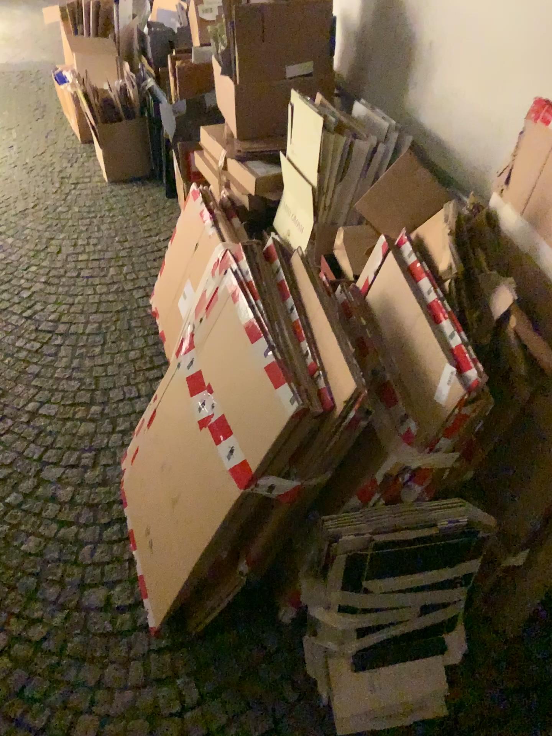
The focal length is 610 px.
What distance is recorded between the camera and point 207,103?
2.76 metres

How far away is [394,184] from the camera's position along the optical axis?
156cm

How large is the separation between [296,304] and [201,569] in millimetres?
719

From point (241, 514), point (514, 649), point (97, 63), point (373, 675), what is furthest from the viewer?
point (97, 63)

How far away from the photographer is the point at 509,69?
1.58 m

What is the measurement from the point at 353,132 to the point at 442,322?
857 mm

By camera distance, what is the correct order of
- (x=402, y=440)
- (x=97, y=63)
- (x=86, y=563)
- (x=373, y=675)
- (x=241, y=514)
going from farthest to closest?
(x=97, y=63) → (x=86, y=563) → (x=373, y=675) → (x=241, y=514) → (x=402, y=440)

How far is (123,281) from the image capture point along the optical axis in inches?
113

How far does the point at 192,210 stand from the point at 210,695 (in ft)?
5.35

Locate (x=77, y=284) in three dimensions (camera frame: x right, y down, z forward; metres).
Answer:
(-0.91, -0.35, 2.83)

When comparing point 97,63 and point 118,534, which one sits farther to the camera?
point 97,63

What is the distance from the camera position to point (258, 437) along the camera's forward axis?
133cm

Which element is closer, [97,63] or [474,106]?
[474,106]

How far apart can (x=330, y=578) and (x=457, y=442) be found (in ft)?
1.37

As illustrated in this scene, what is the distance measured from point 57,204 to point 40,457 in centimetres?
183

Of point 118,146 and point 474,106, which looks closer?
point 474,106

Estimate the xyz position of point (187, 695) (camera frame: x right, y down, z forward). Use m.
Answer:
(-0.22, 0.85, 1.54)

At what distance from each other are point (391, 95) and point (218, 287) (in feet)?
3.62

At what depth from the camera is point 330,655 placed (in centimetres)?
153

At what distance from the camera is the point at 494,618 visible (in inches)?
64.6

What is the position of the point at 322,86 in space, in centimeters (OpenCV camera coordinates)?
(17, -101, 225)

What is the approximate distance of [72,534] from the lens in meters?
1.87

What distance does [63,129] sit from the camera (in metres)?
4.20
